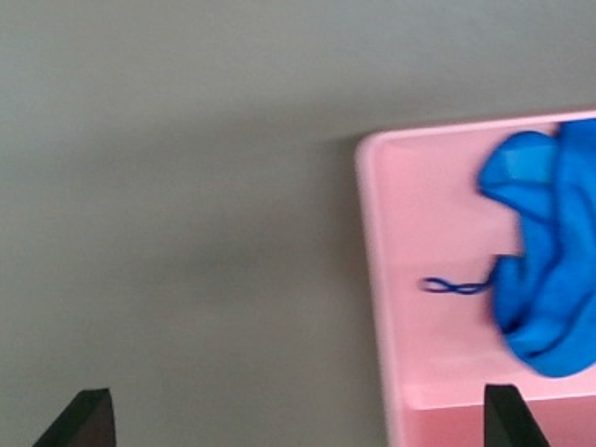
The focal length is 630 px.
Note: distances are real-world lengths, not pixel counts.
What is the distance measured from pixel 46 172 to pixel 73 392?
17.9 cm

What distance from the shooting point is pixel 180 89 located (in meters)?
0.443

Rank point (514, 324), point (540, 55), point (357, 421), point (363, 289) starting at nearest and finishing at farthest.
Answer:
point (540, 55)
point (514, 324)
point (363, 289)
point (357, 421)

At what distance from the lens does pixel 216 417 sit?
0.514 m

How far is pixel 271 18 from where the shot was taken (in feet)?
1.381

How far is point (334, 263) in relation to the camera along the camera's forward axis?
1.529 ft

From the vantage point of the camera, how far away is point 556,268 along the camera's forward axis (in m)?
0.423

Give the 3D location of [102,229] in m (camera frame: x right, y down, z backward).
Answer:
(-0.145, 0.003, -0.480)

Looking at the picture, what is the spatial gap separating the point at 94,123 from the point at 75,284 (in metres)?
0.126

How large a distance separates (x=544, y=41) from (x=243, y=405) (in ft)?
1.156

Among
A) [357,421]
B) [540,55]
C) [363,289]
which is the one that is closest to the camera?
[540,55]

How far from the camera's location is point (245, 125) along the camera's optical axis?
1.458 ft

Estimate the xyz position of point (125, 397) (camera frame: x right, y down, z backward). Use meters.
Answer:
(-0.135, 0.137, -0.519)

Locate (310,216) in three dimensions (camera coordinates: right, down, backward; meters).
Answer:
(0.009, -0.006, -0.458)

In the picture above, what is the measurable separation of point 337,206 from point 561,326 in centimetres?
17.6

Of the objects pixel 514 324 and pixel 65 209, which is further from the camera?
pixel 65 209

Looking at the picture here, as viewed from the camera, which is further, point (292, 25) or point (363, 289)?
point (363, 289)

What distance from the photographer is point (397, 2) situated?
1.337ft

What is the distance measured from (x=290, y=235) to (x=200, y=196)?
72 mm

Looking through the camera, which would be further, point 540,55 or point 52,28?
point 52,28

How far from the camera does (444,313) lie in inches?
18.41

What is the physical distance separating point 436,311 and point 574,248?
0.360ft

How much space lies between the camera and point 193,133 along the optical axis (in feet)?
1.479
